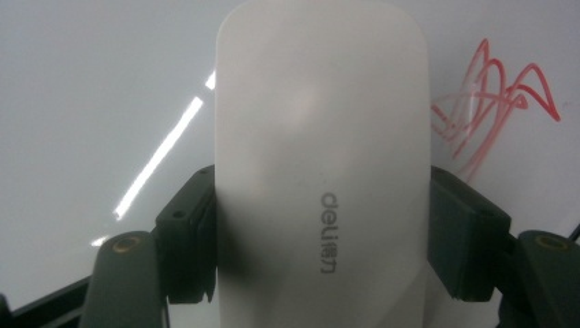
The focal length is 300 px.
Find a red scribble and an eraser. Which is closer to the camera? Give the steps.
Red scribble: pixel (494, 96), depth ≈ 11.6 cm
Eraser: pixel (322, 156), depth ≈ 8.1 cm
Depths: 8.1 < 11.6
Closer: eraser
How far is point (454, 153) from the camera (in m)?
0.12
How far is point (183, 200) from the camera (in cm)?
7.6
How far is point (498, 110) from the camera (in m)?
0.12
